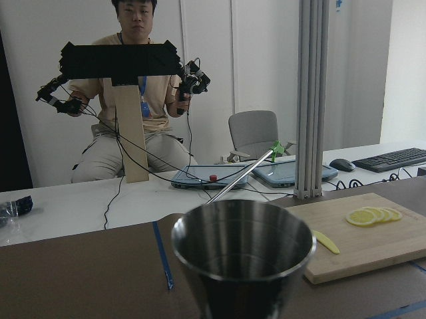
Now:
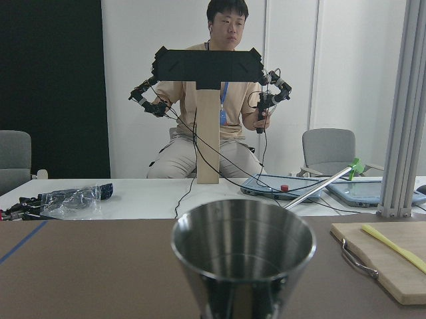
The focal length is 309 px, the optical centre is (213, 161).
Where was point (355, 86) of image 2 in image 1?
[273, 68]
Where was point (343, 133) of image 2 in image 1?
[265, 114]
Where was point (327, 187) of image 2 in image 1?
[252, 172]
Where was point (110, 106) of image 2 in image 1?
[20, 106]
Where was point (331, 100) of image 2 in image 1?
[252, 82]
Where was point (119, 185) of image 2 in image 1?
[39, 195]
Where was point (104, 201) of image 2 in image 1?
[24, 217]
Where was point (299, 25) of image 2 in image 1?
[215, 10]
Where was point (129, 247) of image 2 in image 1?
[51, 272]
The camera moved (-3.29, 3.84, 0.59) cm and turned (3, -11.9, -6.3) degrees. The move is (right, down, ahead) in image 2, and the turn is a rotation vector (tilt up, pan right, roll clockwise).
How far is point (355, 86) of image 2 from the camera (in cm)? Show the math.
In image 1: (273, 68)
Lens distortion: small
Corrected for the turn = (273, 68) rotated by (-3, 11.9, 6.3) degrees = (352, 91)
Shift in y = 91 - 86 = 5 px, too small to triangulate
Estimated depth ~ 262.5 cm
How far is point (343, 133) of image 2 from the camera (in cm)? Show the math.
In image 1: (265, 114)
Lens distortion: small
Corrected for the turn = (265, 114) rotated by (-3, 11.9, 6.3) degrees = (338, 138)
Shift in x = 338 - 343 = -5 px, too small to triangulate
Estimated depth ~ 226.4 cm
